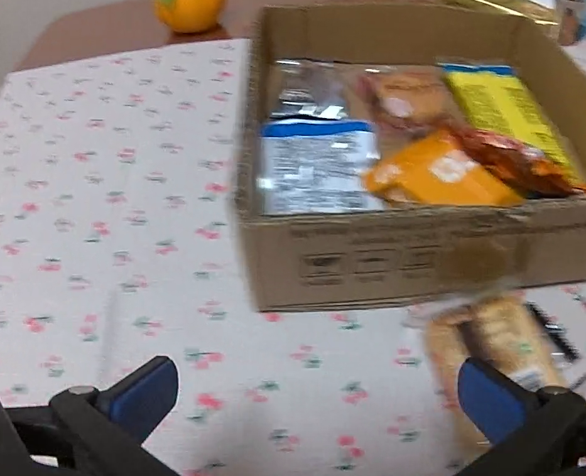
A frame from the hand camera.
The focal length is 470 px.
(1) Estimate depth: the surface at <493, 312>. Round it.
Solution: about 0.23 m
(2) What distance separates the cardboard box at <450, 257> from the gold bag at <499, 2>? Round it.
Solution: about 0.35 m
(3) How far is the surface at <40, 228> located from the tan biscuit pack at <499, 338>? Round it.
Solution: about 0.31 m
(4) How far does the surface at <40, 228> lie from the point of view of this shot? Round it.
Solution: about 0.31 m
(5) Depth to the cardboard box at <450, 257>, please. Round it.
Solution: about 0.22 m
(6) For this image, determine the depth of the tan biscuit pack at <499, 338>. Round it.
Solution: about 0.22 m
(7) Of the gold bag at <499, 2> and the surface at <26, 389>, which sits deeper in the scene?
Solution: the gold bag at <499, 2>
